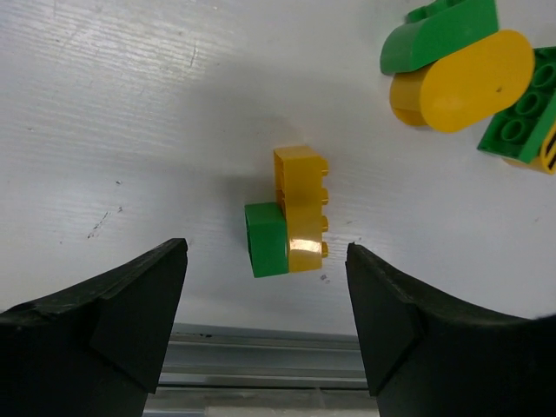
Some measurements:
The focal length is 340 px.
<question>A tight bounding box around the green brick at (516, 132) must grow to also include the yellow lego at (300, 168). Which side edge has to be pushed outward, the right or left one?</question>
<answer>left</answer>
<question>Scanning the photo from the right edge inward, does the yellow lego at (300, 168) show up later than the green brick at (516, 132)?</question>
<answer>yes</answer>
